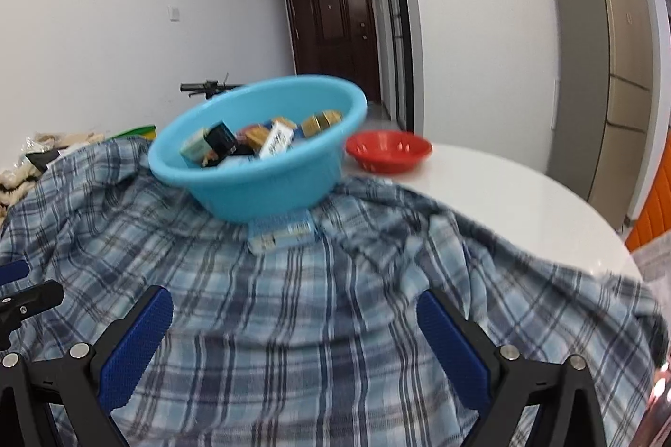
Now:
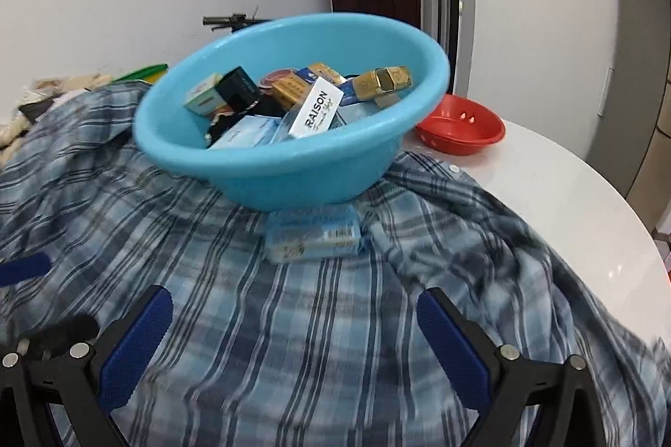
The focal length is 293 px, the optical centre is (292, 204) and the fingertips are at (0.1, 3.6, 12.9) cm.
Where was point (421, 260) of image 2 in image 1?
[359, 235]
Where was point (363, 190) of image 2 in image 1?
[316, 202]
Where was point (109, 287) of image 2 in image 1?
[129, 282]
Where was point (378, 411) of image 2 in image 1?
[338, 329]
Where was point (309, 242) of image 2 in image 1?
[278, 235]
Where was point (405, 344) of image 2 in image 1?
[352, 287]
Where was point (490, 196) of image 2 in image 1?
[409, 190]
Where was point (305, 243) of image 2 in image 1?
[275, 235]
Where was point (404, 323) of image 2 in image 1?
[350, 275]
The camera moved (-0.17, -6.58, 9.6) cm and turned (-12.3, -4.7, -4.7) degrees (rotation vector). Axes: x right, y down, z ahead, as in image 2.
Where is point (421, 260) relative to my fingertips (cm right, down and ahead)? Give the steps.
In image 1: (359, 235)
Lens distortion: small
Corrected for the turn = (359, 235) rotated by (12.3, 4.7, 4.7) degrees = (385, 178)
Shift in y = 178 - 260 = -82 px
Pixels from centre = 178 - 204 = -26 px
Depth = (focal length · move down - pixels from centre · move ahead) / shift = (293 · (-6.58) - (-26) · 9.6) / (-82) = (-1927.94 - (-249.6)) / (-82) = -1678.34 / (-82) = 20.5 cm
Right of the camera ≈ 9.9 cm
Down from the camera ≈ 4.3 cm
Offset = (right, down, depth) - fingertips = (9.9, 4.3, 20.5) - (0.1, 3.6, 12.9) = (9.8, 0.7, 7.6) cm
Would the fingertips close on that exact spot? no
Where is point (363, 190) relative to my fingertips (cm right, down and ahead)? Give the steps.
In image 1: (316, 202)
Lens distortion: small
Corrected for the turn = (316, 202) rotated by (12.3, 4.7, 4.7) degrees = (344, 141)
Shift in y = 141 - 190 = -49 px
Pixels from centre = 141 - 204 = -63 px
Depth = (focal length · move down - pixels from centre · move ahead) / shift = (293 · (-6.58) - (-63) · 9.6) / (-49) = (-1927.94 - (-604.8)) / (-49) = -1323.14 / (-49) = 27.0 cm
Right of the camera ≈ 6.7 cm
Down from the camera ≈ -1.3 cm
Offset = (right, down, depth) - fingertips = (6.7, -1.3, 27.0) - (0.1, 3.6, 12.9) = (6.6, -4.9, 14.1) cm
Would the fingertips close on that exact spot? no
